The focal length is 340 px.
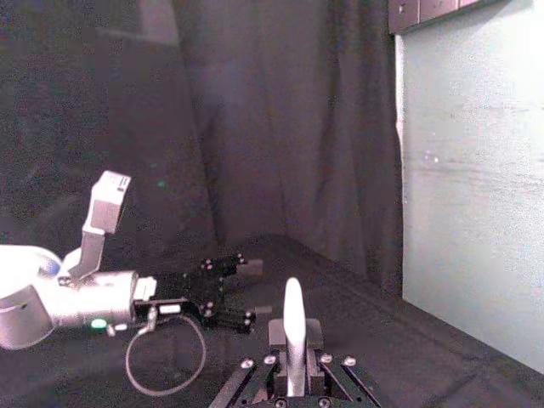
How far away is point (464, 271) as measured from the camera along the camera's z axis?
75.2 centimetres

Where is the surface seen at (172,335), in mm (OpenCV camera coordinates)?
(-148, 195, 498)

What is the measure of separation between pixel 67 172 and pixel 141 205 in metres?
0.166

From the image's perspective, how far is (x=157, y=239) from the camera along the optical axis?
0.808m

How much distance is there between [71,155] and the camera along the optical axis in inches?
27.78

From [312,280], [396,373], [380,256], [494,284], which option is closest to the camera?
[396,373]

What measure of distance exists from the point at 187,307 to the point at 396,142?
660 mm

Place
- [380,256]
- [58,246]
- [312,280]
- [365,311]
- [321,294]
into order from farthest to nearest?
[380,256] > [58,246] > [312,280] > [321,294] > [365,311]

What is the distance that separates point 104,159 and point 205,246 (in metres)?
0.308

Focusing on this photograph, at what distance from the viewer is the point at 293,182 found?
864 mm

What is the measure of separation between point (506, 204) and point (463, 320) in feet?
0.994

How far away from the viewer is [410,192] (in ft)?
2.790

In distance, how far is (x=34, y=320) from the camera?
0.338m

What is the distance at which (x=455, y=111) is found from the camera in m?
0.703

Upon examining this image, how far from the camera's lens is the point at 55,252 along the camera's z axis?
74.9cm

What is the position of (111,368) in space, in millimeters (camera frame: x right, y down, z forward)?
(-214, 219, 444)

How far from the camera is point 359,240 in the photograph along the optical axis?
2.982 ft

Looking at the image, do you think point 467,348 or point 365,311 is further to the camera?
point 365,311

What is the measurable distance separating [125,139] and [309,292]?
50.8cm

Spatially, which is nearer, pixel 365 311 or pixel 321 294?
pixel 365 311

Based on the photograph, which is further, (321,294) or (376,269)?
(376,269)

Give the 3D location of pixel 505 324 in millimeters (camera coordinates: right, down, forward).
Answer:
(488, 250, 693)

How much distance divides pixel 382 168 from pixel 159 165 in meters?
0.540
